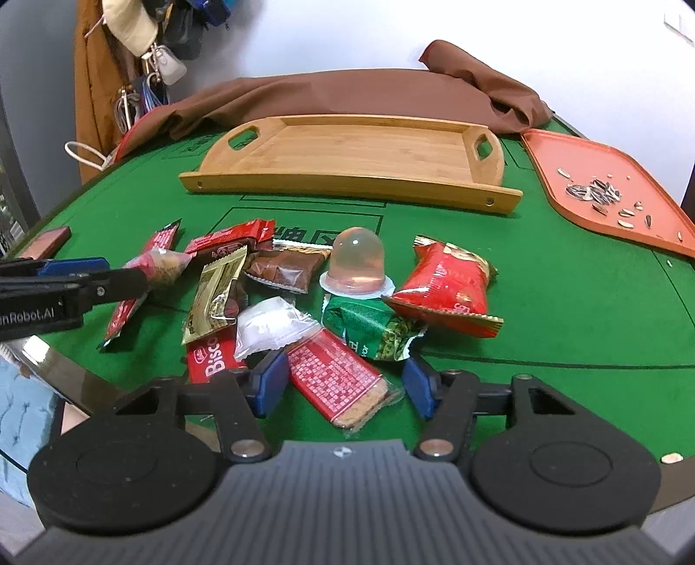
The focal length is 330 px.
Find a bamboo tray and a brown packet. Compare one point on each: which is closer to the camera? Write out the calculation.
Bamboo tray: pixel (377, 157), depth ≈ 37.5 cm
Brown packet: pixel (288, 267), depth ≈ 20.9 cm
Comparison: 20.9 < 37.5
Answer: brown packet
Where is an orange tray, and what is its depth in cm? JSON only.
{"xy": [585, 159], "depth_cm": 40.4}
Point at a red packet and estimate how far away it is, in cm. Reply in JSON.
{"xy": [254, 234], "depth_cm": 22.1}
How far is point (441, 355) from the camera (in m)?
0.17
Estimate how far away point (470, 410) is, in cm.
7.1
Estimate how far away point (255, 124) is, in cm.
46.0
